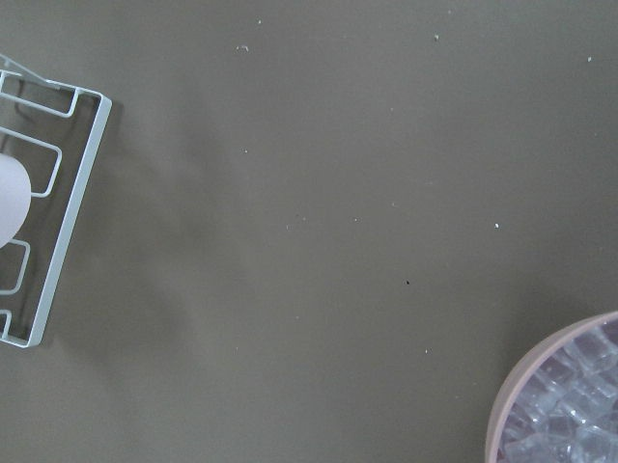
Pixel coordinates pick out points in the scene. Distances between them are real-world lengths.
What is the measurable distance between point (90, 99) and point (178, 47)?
0.299 ft

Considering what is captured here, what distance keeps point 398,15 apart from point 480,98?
3.82 inches

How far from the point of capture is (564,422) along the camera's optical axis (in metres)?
0.27

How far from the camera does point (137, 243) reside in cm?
38.3

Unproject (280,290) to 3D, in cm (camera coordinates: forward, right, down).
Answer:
(36.4, -2.3, 4.6)

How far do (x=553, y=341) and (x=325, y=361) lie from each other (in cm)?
16.6

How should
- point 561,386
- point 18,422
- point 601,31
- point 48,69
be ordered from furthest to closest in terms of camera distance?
point 48,69, point 18,422, point 601,31, point 561,386

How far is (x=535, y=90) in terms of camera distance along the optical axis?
0.35 m

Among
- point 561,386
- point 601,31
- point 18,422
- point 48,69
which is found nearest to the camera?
point 561,386

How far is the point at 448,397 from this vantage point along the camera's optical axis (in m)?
0.34

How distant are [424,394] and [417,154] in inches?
7.34

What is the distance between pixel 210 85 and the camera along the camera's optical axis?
0.39m

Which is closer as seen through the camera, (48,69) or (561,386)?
(561,386)

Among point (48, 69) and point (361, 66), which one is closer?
point (361, 66)

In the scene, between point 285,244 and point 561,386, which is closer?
point 561,386

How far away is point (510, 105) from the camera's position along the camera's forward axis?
0.35 metres

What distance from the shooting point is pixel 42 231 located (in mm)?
394

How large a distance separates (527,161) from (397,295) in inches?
5.70

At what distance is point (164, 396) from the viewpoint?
368 mm

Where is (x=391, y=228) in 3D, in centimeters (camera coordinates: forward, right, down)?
(35.7, 6.5, -0.5)

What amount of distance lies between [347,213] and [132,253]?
185 millimetres

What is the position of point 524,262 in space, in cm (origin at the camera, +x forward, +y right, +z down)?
(34.2, 16.4, 2.2)

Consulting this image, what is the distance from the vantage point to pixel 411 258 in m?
0.35
